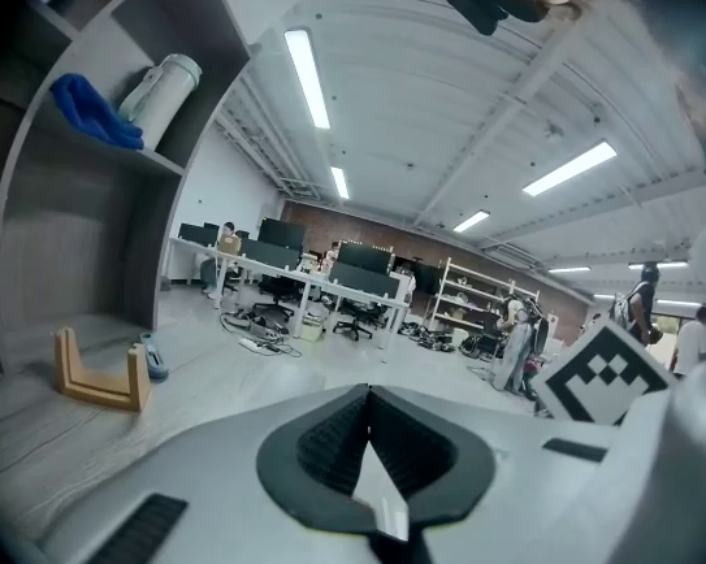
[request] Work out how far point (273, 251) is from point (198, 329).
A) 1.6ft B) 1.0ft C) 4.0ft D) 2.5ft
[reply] C
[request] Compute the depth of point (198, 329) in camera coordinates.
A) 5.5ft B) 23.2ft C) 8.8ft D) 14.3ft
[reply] A
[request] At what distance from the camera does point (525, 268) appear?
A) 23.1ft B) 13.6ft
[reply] B
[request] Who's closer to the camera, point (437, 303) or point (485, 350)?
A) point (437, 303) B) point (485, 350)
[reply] B
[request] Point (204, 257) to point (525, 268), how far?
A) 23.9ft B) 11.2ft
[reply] A
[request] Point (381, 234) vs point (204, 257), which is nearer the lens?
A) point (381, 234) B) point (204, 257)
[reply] B
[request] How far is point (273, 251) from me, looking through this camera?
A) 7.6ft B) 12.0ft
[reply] A
